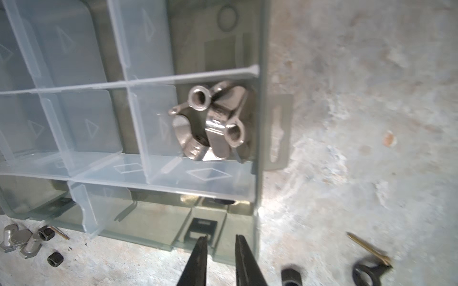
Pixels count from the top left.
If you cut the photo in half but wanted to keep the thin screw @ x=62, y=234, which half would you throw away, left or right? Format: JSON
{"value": "right"}
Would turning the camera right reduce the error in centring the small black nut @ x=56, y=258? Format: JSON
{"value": "no"}
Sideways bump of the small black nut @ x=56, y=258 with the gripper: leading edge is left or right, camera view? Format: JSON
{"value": "left"}
